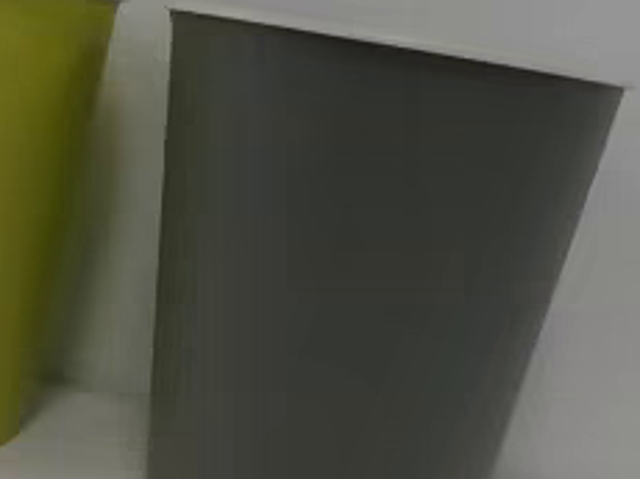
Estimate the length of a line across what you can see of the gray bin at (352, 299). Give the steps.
Physical size ≈ 16.0 cm
Edge pixels: (159, 284), (529, 350)
Apparent size = √((529 - 159)² + (350 - 284)²) = 376 px
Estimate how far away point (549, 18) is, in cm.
56.1
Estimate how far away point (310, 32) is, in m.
0.391
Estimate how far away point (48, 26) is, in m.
0.471
